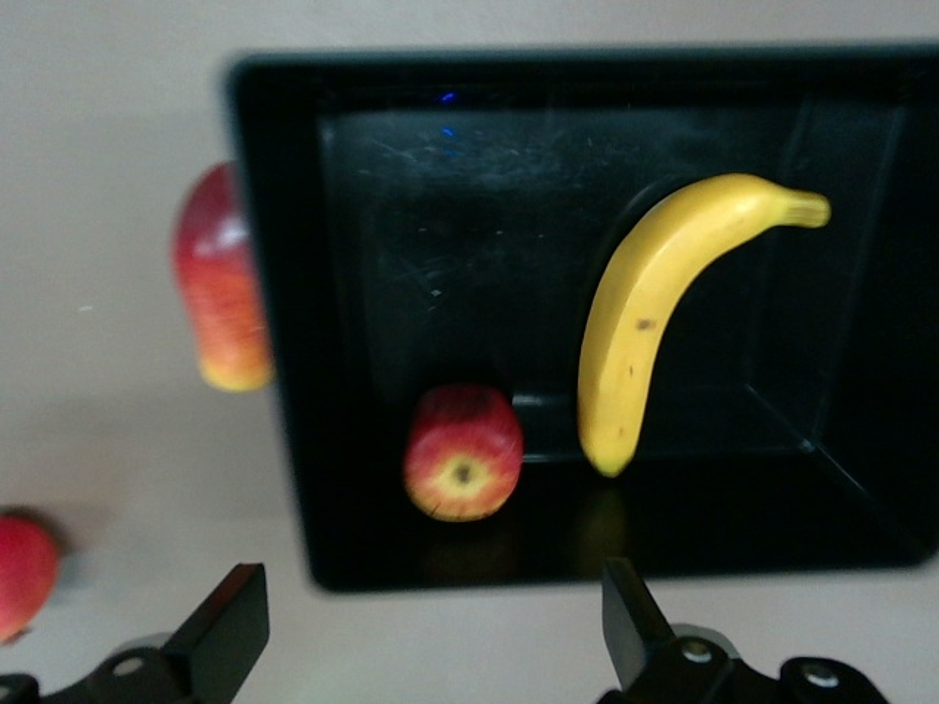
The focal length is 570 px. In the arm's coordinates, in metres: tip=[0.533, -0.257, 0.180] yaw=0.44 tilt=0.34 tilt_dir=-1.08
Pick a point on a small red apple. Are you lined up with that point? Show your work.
Small red apple: pixel (464, 443)
Where the gripper would land: (448, 333)
Gap right in the picture ≈ 0.008 m
Gap up in the picture ≈ -0.037 m
Picture right, in the arm's axes = (cos(yaw), sin(yaw)) = (cos(0.44), sin(0.44)) = (0.905, 0.426)
Picture up, in the arm's axes = (-sin(yaw), cos(yaw)) = (-0.426, 0.905)
Move = gap right · picture right + gap up · picture up = 0.008 · (0.905, 0.426) + (-0.037) · (-0.426, 0.905) = (0.023, -0.030) m
Target = tip + move = (0.533, -0.257) + (0.023, -0.030) = (0.556, -0.287) m
Length of the move = √(0.023² + (-0.030)²) = 0.038 m
Lined up (within 0.02 m)? 0.038 ≥ 0.02, so no
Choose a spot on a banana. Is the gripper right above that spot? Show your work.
Banana: pixel (715, 213)
Where the gripper would land: (448, 333)
Gap right in the picture ≈ 0.132 m
Gap up in the picture ≈ 0.072 m
Picture right, in the arm's axes = (cos(yaw), sin(yaw)) = (cos(0.44), sin(0.44)) = (0.905, 0.426)
Picture up, in the arm's axes = (-sin(yaw), cos(yaw)) = (-0.426, 0.905)
Move = gap right · picture right + gap up · picture up = 0.132 · (0.905, 0.426) + 0.072 · (-0.426, 0.905) = (0.089, 0.121) m
Target = tip + move = (0.533, -0.257) + (0.089, 0.121) = (0.622, -0.136) m
Length of the move = √(0.089² + 0.121²) = 0.150 m
Lined up (within 0.02 m)? 0.150 ≥ 0.02, so no
